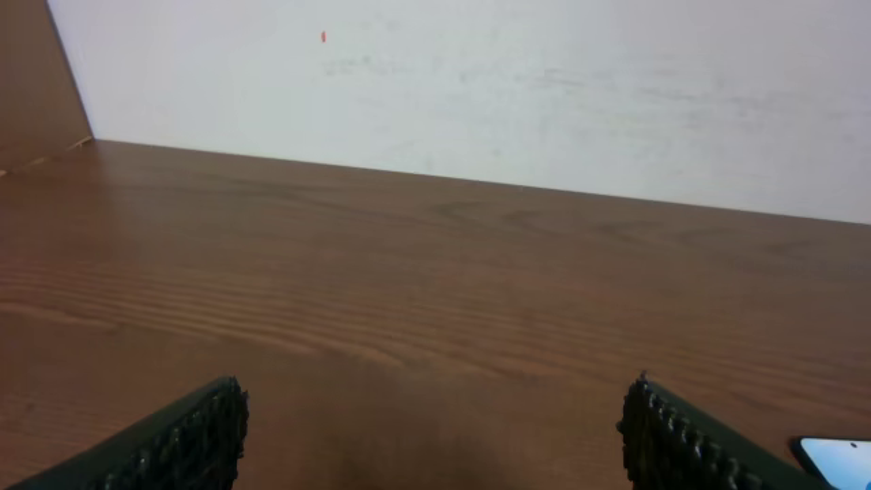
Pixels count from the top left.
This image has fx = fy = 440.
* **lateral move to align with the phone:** 24.4 cm right
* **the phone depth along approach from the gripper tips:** 11.6 cm
